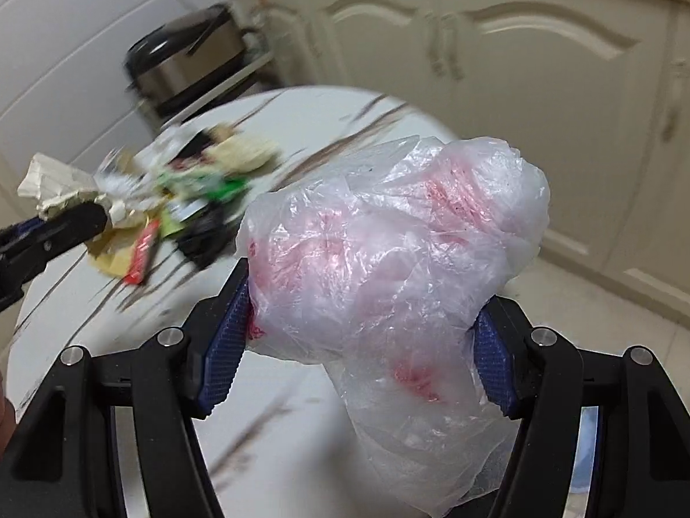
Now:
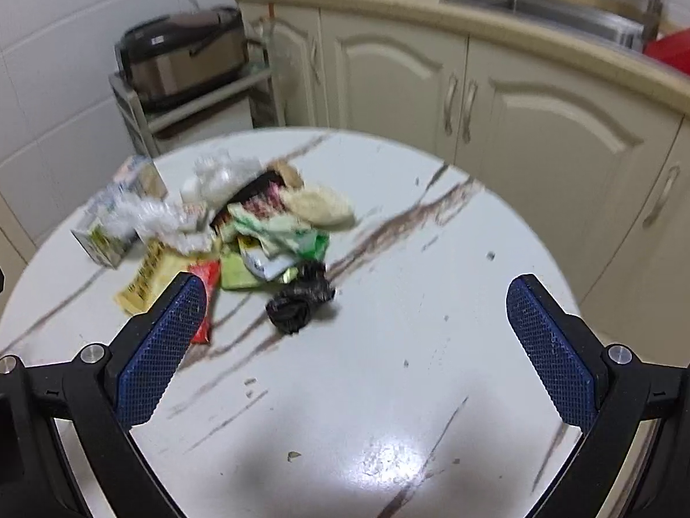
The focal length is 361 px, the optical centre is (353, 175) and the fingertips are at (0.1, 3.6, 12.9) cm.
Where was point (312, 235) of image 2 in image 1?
[217, 178]
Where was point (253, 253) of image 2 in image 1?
[174, 201]
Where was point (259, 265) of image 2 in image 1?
[175, 210]
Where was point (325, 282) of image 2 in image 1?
[220, 216]
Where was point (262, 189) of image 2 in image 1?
[199, 149]
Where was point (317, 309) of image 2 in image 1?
[225, 242]
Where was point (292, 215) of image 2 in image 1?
[216, 166]
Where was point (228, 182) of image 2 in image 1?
[174, 149]
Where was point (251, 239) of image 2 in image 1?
[174, 190]
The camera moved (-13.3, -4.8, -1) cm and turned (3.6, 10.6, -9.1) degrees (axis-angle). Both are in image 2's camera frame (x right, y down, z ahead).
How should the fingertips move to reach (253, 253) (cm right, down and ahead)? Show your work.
Match in image 1: (174, 201)
Lens distortion: too large to triangulate
Depth ≈ 25.9 cm
Right of the camera ≈ -7.5 cm
Down from the camera ≈ 5.8 cm
From the fingertips = (right, down, depth) - fingertips = (-7.5, 5.8, 25.9) - (0.1, 3.6, 12.9) = (-7.6, 2.2, 13.0) cm
Between the fingers? no
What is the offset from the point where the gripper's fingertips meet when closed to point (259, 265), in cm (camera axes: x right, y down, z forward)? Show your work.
Match in image 1: (175, 210)
Lens distortion: too large to triangulate
Depth ≈ 25.3 cm
Right of the camera ≈ -6.9 cm
Down from the camera ≈ 6.6 cm
From the fingertips = (right, down, depth) - fingertips = (-6.9, 6.6, 25.3) - (0.1, 3.6, 12.9) = (-7.0, 3.0, 12.4) cm
Between the fingers? no
